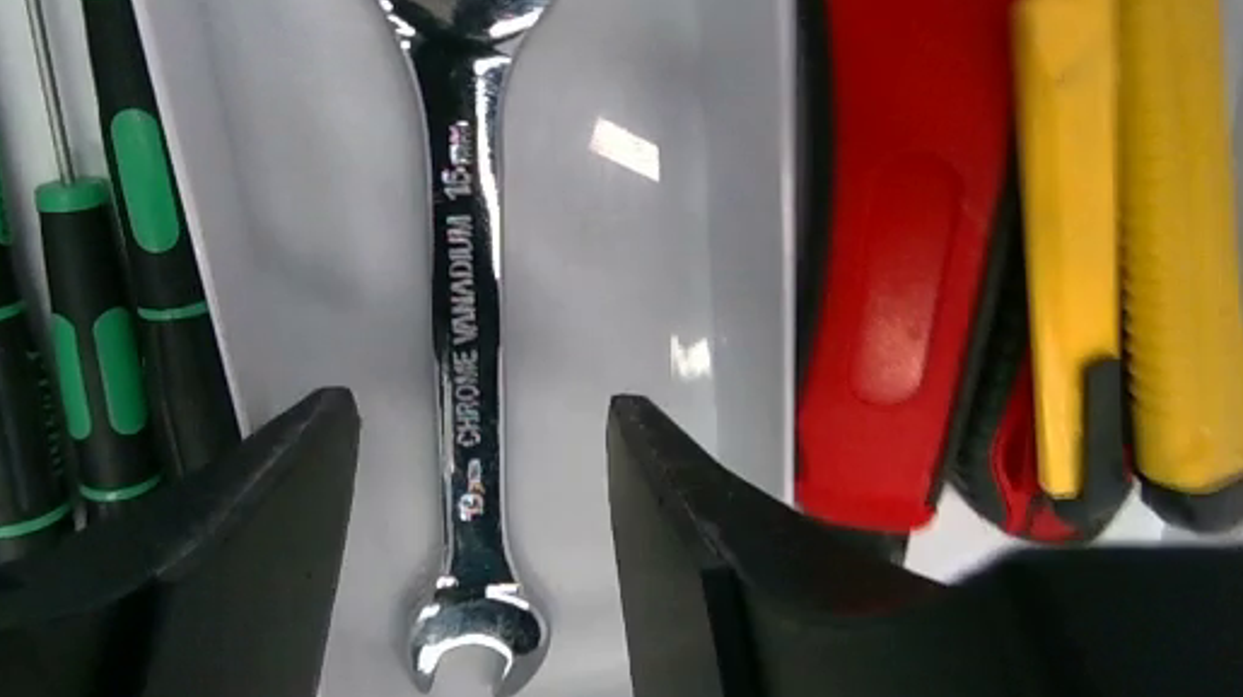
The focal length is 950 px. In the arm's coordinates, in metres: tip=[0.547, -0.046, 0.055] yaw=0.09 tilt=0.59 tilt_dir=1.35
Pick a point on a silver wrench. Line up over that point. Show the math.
Silver wrench: pixel (464, 266)
Where the gripper would land: (467, 380)
Error right in the image ≈ 0.000 m
Error up in the image ≈ 0.020 m
Image right, in the arm's axes = (cos(yaw), sin(yaw)) = (cos(0.09), sin(0.09)) = (0.996, 0.090)
Image up, in the arm's axes = (-sin(yaw), cos(yaw)) = (-0.090, 0.996)
Move = error right · image right + error up · image up = 0.000 · (0.996, 0.090) + 0.020 · (-0.090, 0.996) = (-0.002, 0.020) m
Target = tip + move = (0.547, -0.046) + (-0.002, 0.020) = (0.545, -0.026) m
Distance to move = √((-0.002)² + 0.020²) = 0.02010 m
Lined up already (within 0.02 m)? 0.02010 ≥ 0.02, so no
